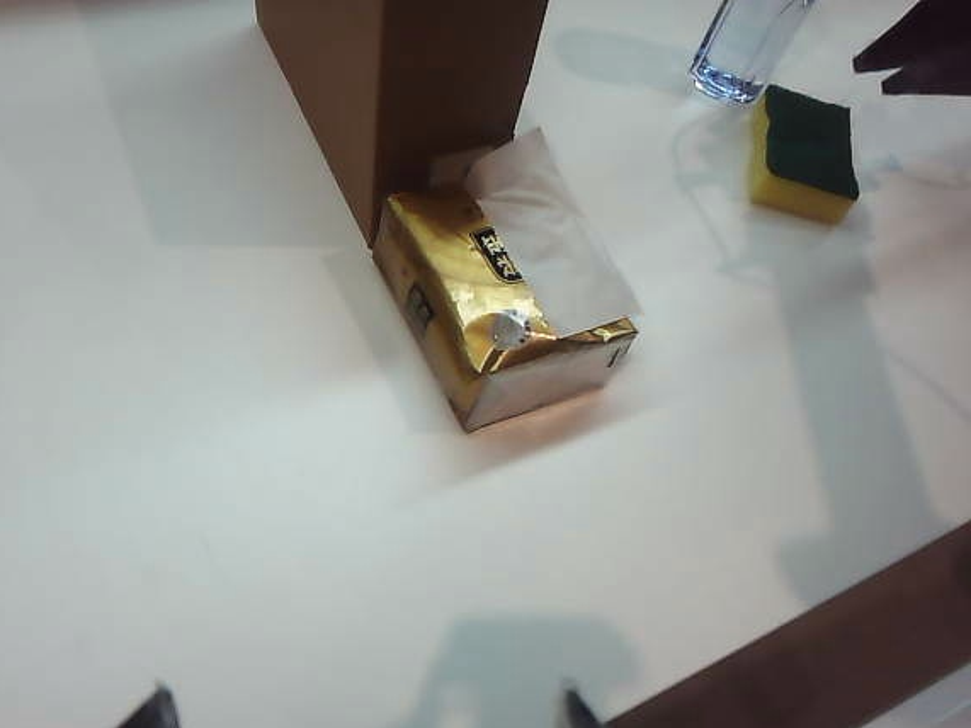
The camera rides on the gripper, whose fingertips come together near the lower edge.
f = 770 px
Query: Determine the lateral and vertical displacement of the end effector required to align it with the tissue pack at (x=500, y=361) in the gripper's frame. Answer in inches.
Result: right by 1.5 inches and down by 3.6 inches
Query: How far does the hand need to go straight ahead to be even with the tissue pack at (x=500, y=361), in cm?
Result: 29.6 centimetres
